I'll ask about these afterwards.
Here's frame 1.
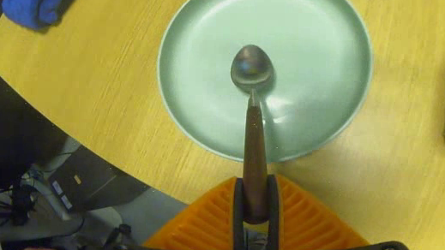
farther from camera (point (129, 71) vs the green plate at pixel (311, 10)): point (129, 71)
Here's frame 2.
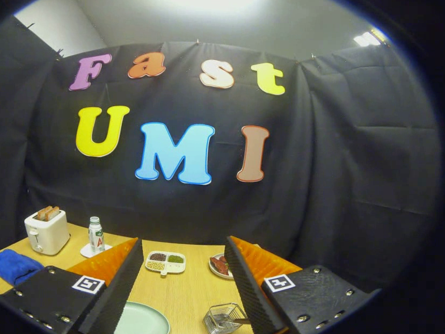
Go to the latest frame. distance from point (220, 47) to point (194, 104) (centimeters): 51.3
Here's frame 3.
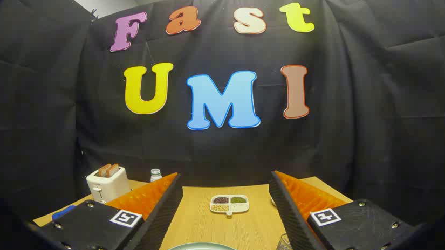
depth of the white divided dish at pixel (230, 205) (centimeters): 66.0
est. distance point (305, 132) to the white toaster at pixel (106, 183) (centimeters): 93.3
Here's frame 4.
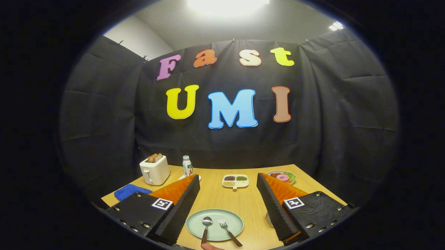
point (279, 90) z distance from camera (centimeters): 75.9
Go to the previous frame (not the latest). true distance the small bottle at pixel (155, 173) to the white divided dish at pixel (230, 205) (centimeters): 33.0
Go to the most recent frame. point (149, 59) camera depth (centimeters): 109.5
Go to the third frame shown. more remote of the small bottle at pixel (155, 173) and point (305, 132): point (305, 132)
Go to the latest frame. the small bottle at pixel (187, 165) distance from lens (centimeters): 62.4
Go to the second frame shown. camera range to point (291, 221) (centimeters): 87.5
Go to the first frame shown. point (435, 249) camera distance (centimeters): 19.6
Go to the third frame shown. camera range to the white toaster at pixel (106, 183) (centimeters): 53.7
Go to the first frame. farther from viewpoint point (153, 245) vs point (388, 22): point (388, 22)
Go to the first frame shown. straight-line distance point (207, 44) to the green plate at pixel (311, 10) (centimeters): 11.7
